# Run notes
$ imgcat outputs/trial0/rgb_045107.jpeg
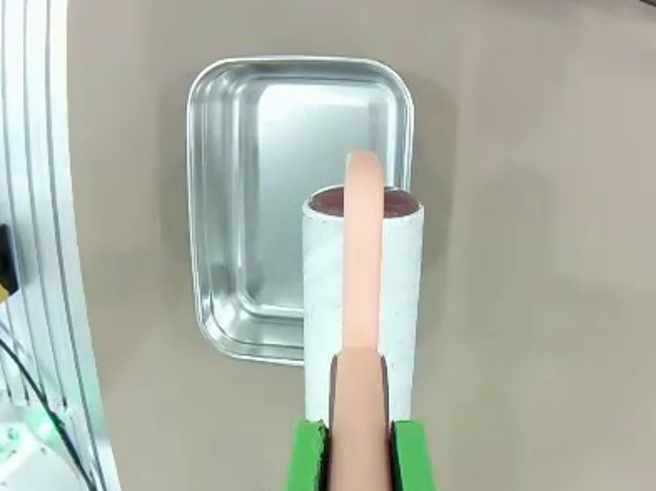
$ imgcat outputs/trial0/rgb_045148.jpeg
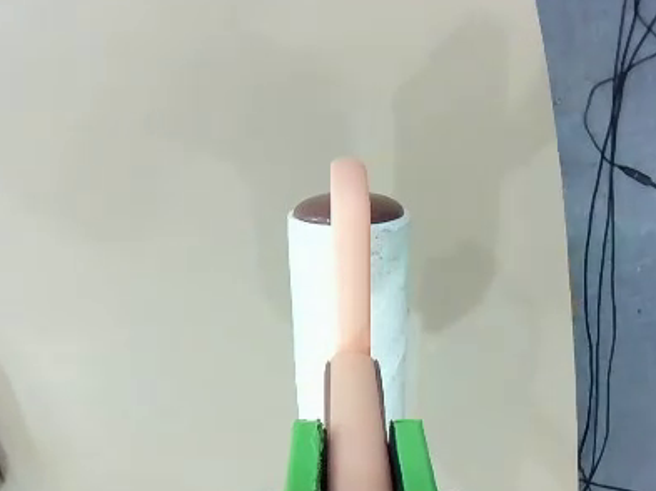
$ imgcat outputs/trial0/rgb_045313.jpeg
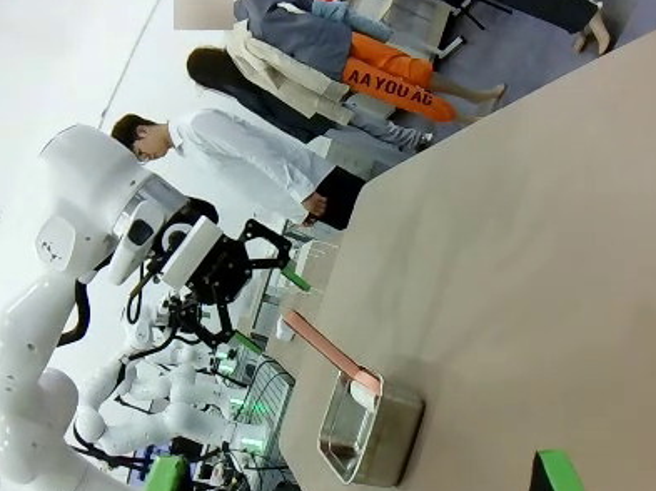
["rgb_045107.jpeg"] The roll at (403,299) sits 20.8 centimeters from the camera.
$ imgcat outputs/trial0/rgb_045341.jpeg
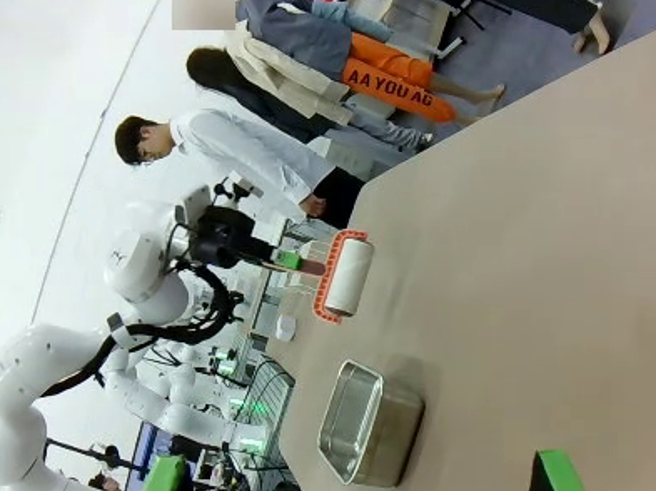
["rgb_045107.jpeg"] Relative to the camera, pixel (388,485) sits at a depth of 12.4 centimeters.
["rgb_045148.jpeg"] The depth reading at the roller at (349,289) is 17.8 centimeters.
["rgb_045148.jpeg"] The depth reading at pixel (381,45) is 28.7 centimeters.
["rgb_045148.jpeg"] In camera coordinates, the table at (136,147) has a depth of 35.0 centimeters.
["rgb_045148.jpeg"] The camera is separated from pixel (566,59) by 104.8 centimeters.
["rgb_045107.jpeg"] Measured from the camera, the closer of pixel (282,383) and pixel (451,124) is pixel (451,124).
